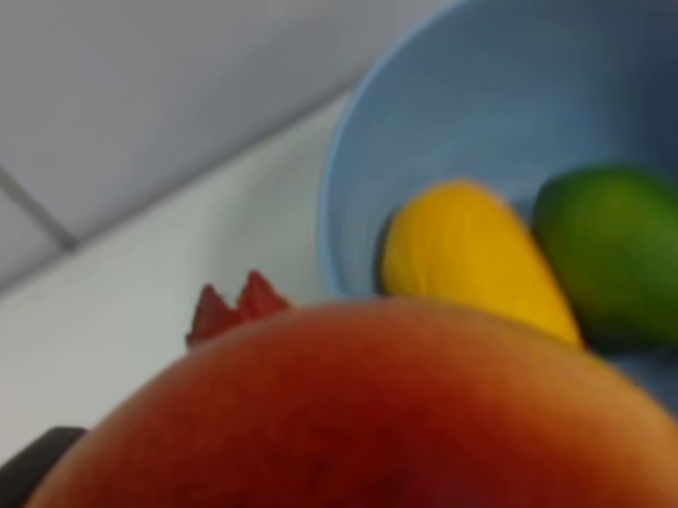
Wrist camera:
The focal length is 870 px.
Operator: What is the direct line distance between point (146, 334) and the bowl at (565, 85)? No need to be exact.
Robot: Approx. 21 cm.
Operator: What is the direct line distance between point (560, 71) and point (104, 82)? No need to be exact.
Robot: Approx. 19 cm.
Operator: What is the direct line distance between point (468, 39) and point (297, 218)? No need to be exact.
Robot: Approx. 11 cm.
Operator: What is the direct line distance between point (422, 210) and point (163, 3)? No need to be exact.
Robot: Approx. 13 cm.
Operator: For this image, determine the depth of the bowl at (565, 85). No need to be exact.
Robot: Approx. 37 cm.
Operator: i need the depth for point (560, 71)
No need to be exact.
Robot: Approx. 36 cm.
